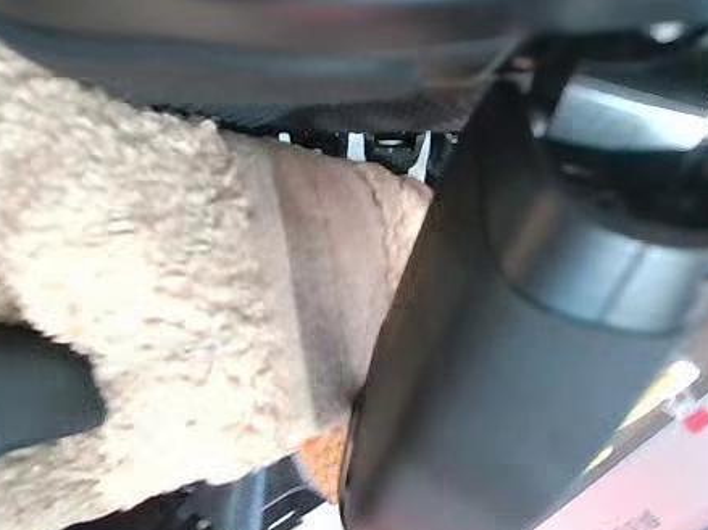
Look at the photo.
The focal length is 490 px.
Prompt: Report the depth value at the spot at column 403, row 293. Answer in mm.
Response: Estimated at 74 mm.

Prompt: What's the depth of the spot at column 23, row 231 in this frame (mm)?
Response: The spot at column 23, row 231 sits about 91 mm away.

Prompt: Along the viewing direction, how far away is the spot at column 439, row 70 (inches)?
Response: I'd estimate 2.3 in.

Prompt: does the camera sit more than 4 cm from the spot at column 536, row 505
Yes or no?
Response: yes

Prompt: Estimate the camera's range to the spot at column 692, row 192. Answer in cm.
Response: 5.1 cm or so.

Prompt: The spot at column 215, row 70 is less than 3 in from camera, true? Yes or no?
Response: yes

